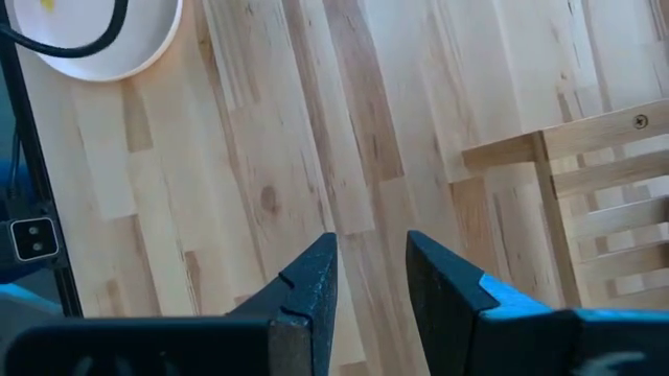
**Estimate, in the real 3D scene, the distance from the spot at pixel <54, 81> to the spot at pixel <506, 203>.
a: 281 mm b: 538 mm**
b: 538 mm

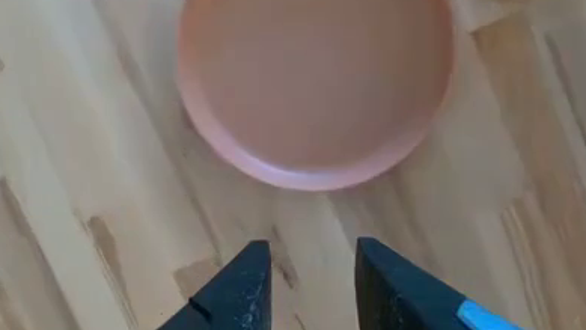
**Estimate, in the real 3D scene, the distance from the spot at pixel <77, 282> to the spot at pixel <399, 202>.
a: 257 mm b: 463 mm**
a: 257 mm

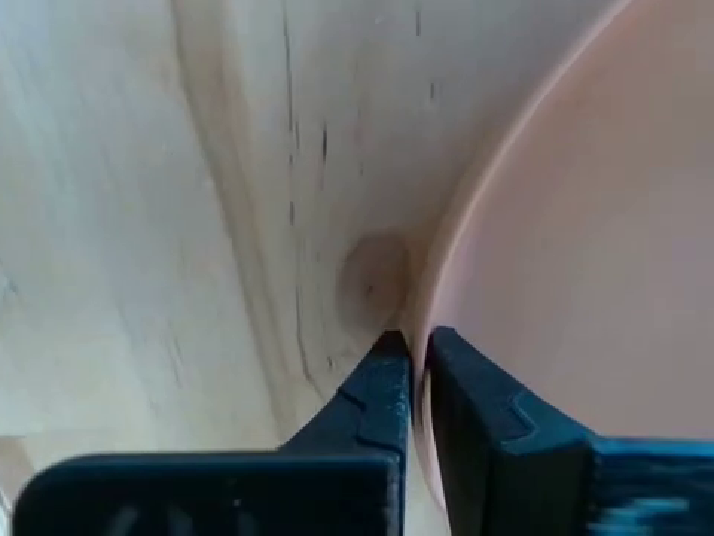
**Estimate, in the real 3D scene, the distance from the spot at pixel <149, 374> to the spot at pixel <606, 393>.
a: 64 mm b: 118 mm**
b: 118 mm

